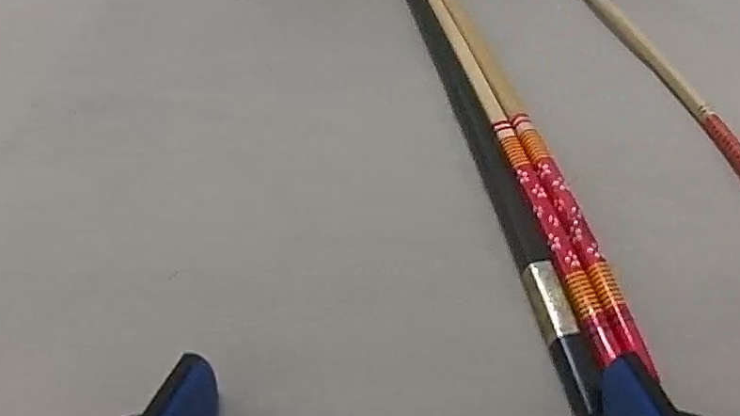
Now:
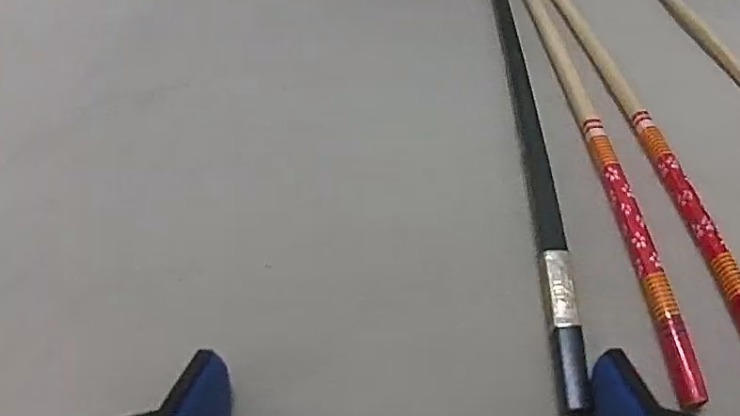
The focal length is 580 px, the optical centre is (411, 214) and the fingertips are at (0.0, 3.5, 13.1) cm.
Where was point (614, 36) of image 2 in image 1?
[535, 35]
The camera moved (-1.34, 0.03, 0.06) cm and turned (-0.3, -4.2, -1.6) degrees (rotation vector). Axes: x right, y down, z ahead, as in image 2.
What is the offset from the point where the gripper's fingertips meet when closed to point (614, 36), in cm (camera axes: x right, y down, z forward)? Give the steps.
Same point in image 1: (535, 35)
Lens distortion: too large to triangulate
Depth ≈ 20.2 cm
Right of the camera ≈ 7.7 cm
Down from the camera ≈ -6.7 cm
From the fingertips = (right, down, depth) - fingertips = (7.7, -6.7, 20.2) - (0.0, 3.5, 13.1) = (7.7, -10.2, 7.1) cm
Between the fingers? no
